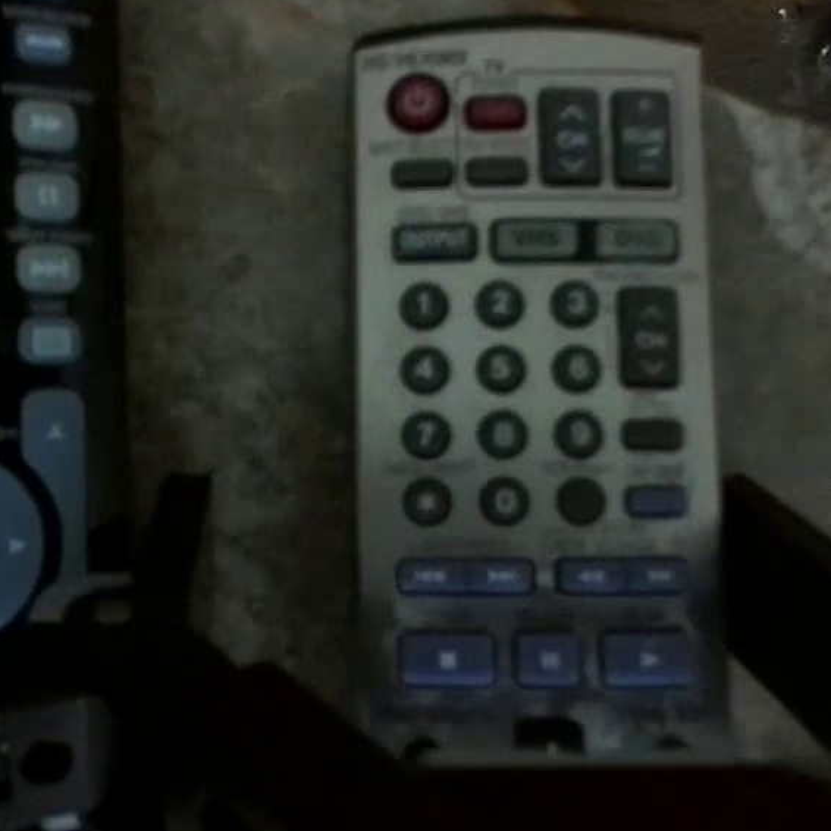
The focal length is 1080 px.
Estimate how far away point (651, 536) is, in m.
0.143
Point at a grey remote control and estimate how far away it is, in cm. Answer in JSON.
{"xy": [536, 395], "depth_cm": 14.4}
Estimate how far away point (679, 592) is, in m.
0.142
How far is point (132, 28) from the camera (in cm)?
16.5
